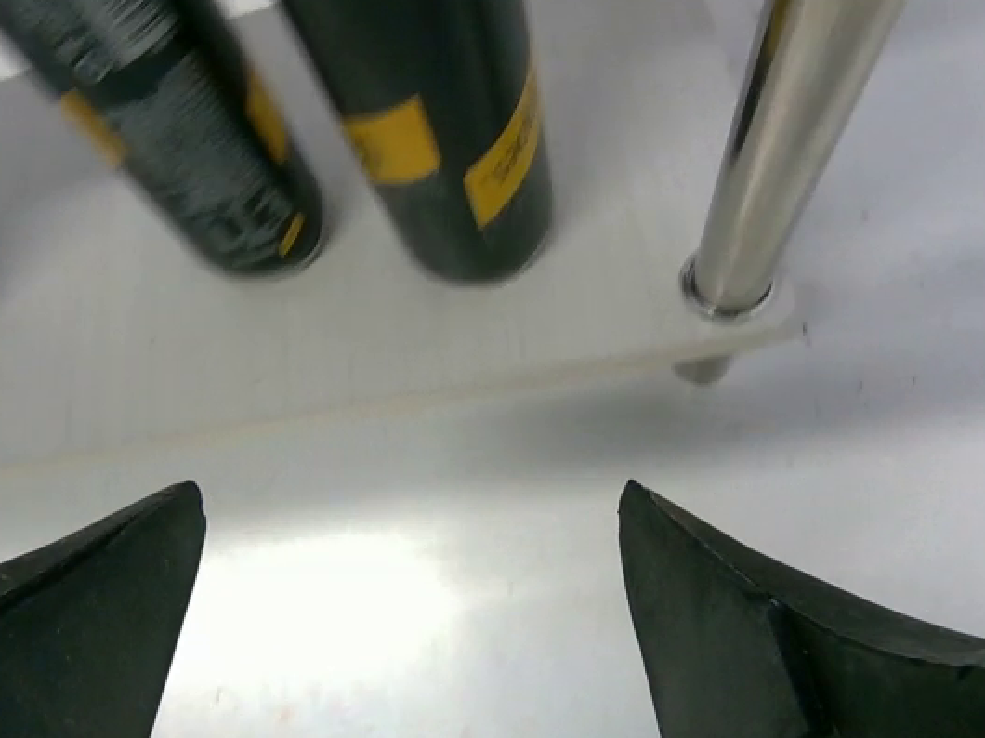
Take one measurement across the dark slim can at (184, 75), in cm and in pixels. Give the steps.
Actual size ≈ 4.9 cm
Opposite edges: (98, 144), (233, 37)
Apparent size = √((233 - 98)² + (144 - 37)²) = 172 px
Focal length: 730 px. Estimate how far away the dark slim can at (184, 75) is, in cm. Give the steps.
Depth = focal length · actual size / apparent size = 730 · 4.9 / 172 = 20.8 cm
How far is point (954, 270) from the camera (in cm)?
29.1
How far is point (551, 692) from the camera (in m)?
0.273
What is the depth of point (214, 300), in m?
0.283
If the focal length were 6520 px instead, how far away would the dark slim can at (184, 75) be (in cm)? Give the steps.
Depth = focal length · actual size / apparent size = 6520 · 4.9 / 172 = 185.7 cm
